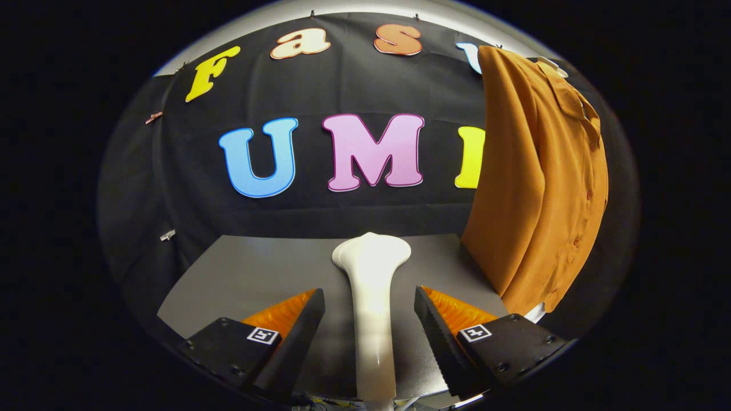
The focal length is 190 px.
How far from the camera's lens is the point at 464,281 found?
23.5 centimetres

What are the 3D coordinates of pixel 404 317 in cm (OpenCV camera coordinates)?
(4.3, 14.6, 19.2)

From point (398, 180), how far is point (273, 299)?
642 mm

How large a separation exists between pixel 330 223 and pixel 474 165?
71.7 cm

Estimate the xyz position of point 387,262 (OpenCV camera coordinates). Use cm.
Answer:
(2.3, 7.3, 23.3)

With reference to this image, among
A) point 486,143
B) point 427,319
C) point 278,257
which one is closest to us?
point 427,319

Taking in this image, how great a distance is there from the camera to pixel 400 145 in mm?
661

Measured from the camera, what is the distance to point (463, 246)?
1.002 feet

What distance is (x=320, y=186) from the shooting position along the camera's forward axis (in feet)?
2.247

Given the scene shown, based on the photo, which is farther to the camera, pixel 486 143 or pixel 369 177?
pixel 369 177

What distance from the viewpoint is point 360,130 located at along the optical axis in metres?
0.614

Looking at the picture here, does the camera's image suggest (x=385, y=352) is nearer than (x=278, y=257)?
Yes

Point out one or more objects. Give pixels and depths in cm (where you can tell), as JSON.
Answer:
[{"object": "orange button-up shirt", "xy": [537, 177]}, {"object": "grey table", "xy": [252, 274], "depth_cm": 24.8}, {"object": "white garment steamer", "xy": [372, 285], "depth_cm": 19.3}]

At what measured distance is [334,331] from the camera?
0.573 ft

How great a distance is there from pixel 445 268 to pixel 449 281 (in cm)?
2.8

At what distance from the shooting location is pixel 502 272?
0.636 ft

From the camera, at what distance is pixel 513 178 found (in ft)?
0.526

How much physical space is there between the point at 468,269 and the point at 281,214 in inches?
27.07
